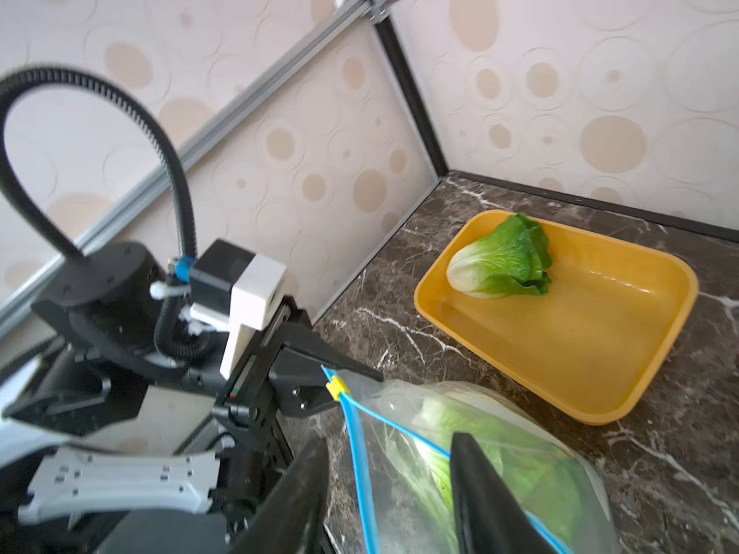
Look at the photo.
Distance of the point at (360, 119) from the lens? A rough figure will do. about 74 centimetres
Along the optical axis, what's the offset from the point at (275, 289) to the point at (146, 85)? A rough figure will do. about 33 centimetres
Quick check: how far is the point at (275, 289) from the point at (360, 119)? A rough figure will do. about 66 centimetres
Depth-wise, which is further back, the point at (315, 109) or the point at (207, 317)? the point at (315, 109)
